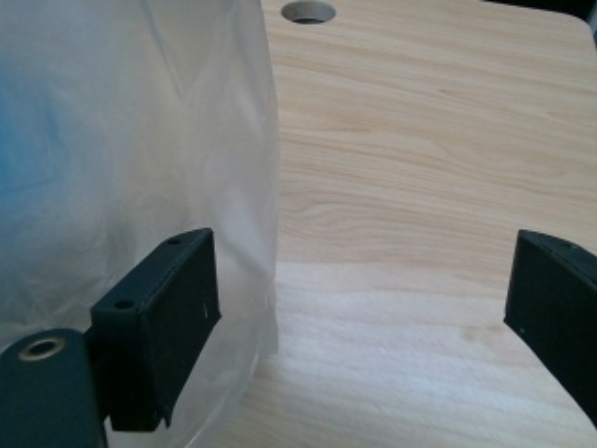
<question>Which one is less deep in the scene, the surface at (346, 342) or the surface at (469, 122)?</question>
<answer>the surface at (346, 342)</answer>
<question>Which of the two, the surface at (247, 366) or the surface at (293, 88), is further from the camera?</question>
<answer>the surface at (293, 88)</answer>
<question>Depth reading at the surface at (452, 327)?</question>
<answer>0.17 metres</answer>
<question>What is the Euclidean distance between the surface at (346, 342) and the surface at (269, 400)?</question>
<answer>0.04 metres</answer>
